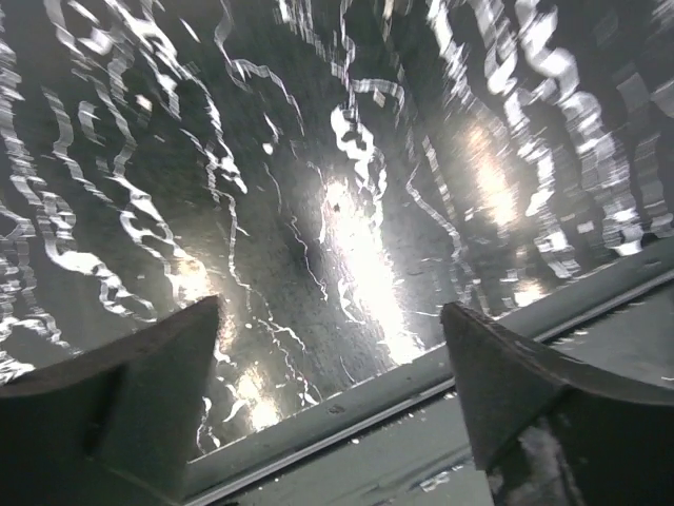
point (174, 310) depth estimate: 30.4 centimetres
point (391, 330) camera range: 33.0 centimetres
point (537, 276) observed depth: 34.3 centimetres
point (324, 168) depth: 30.9 centimetres
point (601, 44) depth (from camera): 32.9 centimetres
